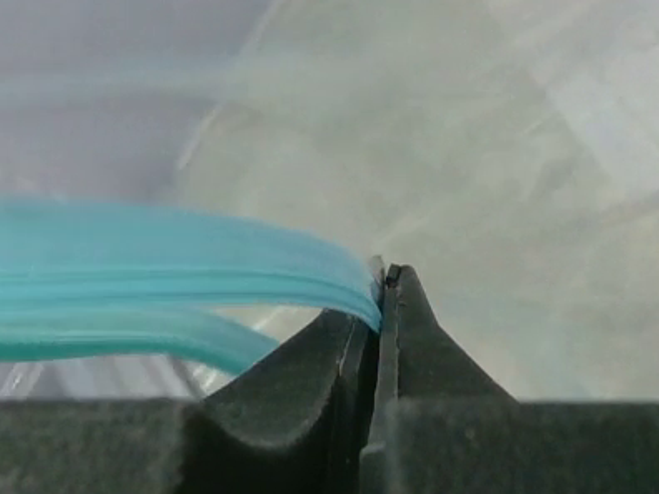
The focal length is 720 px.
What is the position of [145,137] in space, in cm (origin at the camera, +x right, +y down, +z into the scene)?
(-13.9, -8.5, 56.7)

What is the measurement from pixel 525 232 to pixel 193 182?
27.0 cm

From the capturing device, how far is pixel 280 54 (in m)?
0.498

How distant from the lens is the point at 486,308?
0.361 meters

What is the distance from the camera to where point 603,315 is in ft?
1.053

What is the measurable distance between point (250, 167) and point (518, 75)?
0.202 m

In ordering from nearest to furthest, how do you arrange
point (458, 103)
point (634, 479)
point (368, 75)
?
point (634, 479) < point (458, 103) < point (368, 75)

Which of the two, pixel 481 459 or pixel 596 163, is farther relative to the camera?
pixel 596 163

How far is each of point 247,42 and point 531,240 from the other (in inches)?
12.07

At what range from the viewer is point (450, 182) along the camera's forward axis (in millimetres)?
388

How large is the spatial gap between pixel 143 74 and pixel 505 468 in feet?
1.794

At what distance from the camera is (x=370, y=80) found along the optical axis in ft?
1.441

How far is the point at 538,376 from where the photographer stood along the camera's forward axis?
33.7 cm

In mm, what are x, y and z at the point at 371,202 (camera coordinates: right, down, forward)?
(26, -27, 421)

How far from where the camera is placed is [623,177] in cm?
32.4

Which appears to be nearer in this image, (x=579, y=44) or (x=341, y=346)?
(x=341, y=346)

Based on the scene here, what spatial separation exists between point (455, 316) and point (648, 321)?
9.9 centimetres

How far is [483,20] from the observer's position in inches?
15.37

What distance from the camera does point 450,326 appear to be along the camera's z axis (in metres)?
0.373

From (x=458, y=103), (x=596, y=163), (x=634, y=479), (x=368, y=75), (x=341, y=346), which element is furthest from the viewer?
(x=368, y=75)

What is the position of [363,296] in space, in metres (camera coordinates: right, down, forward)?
(0.006, 0.008, 0.121)

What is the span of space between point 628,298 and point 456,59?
0.167 meters
